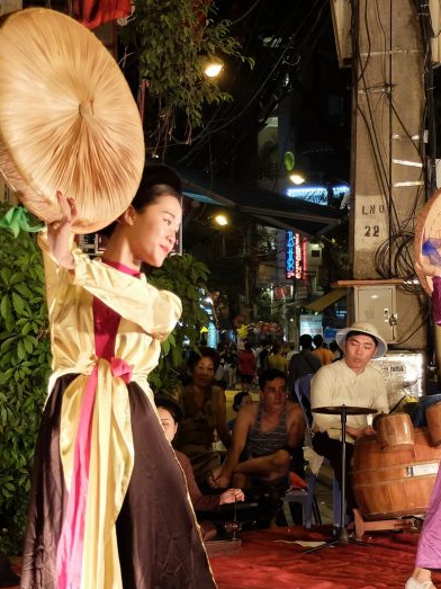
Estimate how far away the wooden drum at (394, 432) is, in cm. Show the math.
Edge pixels: (373, 430), (414, 430)
Real size: about 22.9 cm
Apparent size = 414 - 373 = 41 px
Focal length: about 1260 px
Distance = focal length * real size / apparent size = 1260 * 22.9 / 41 = 703.8 cm
